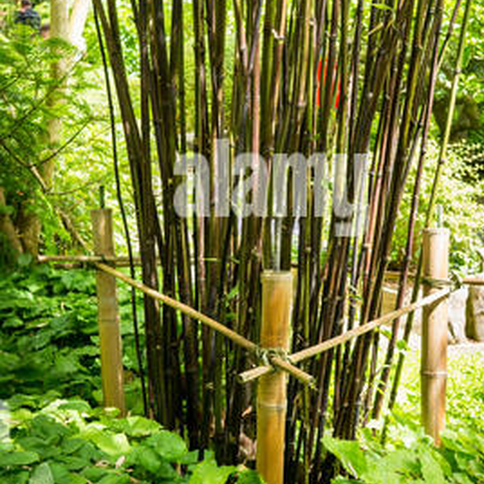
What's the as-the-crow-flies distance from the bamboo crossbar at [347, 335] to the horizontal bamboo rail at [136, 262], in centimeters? 117.6 cm
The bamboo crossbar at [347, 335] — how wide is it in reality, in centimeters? 2.8 cm
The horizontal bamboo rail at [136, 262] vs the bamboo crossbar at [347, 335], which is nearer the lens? The bamboo crossbar
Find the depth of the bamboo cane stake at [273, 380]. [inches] 114.6 in
